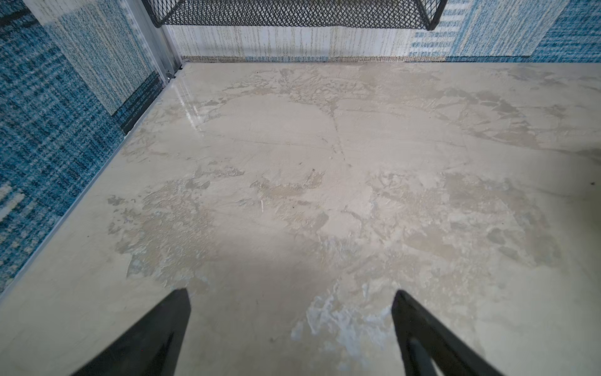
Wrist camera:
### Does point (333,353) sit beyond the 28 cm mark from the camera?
No.

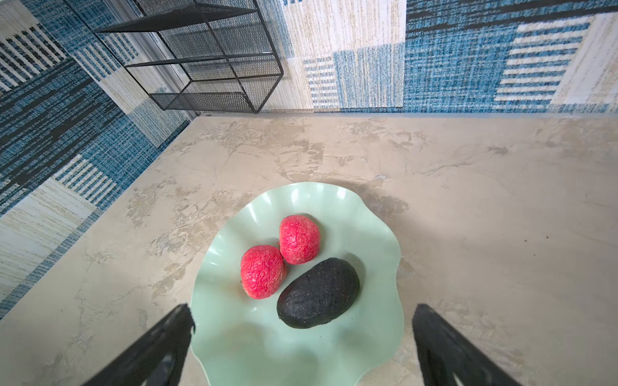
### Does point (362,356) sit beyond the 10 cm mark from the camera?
Yes.

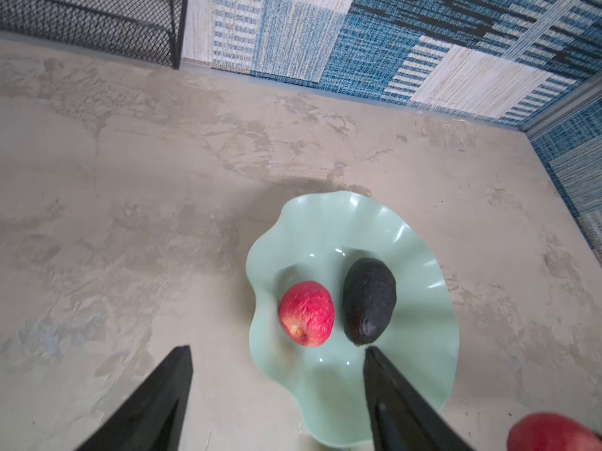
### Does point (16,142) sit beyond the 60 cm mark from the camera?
No.

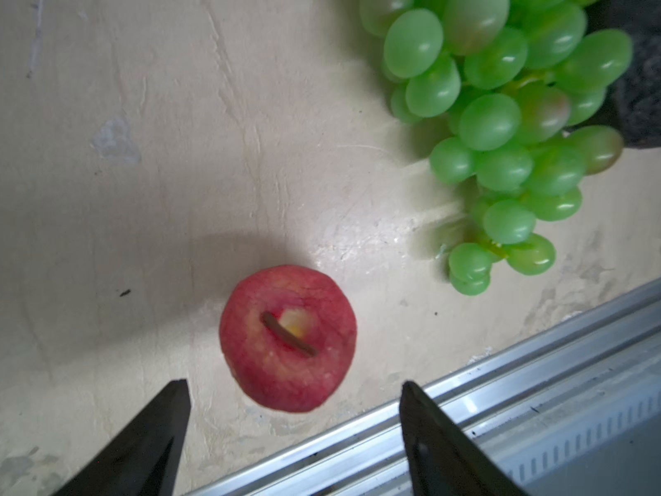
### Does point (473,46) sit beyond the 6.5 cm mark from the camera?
Yes.

